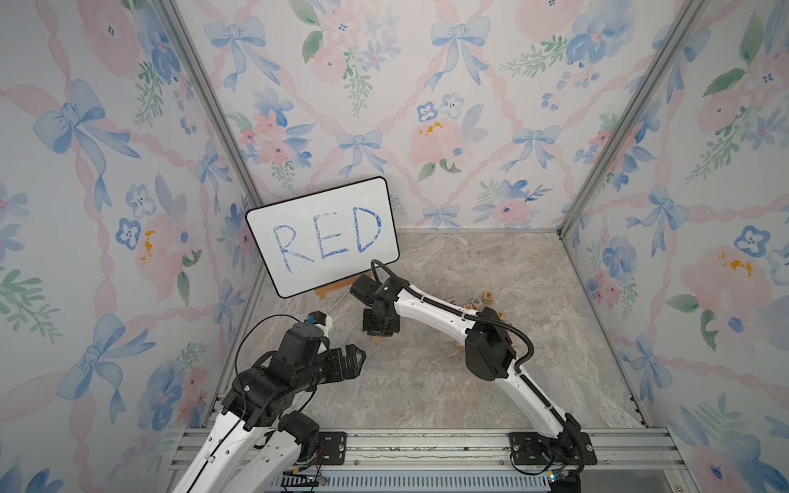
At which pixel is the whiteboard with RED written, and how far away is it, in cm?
(318, 239), 94.2 cm
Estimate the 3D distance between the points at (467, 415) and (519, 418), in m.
0.136
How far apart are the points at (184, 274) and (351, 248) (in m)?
0.452
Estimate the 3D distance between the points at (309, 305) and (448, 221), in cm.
63.2
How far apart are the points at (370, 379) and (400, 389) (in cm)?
9.0
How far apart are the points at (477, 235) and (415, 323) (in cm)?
47.2
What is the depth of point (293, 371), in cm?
50.9
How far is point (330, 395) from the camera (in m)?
0.843
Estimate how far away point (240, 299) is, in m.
1.065
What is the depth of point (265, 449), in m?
0.605
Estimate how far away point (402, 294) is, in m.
0.678
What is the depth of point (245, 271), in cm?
109.5
